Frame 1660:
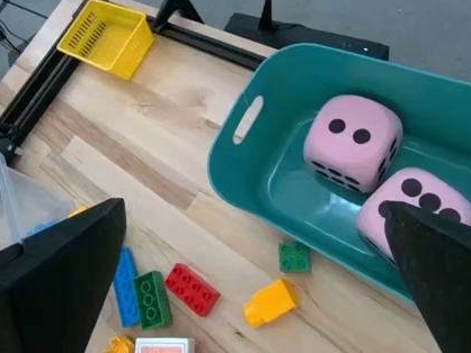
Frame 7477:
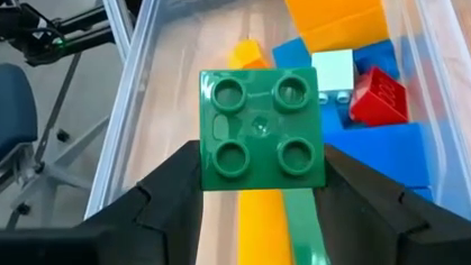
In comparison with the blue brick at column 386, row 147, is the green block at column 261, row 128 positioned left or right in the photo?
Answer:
left
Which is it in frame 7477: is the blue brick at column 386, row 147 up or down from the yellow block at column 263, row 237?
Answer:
up
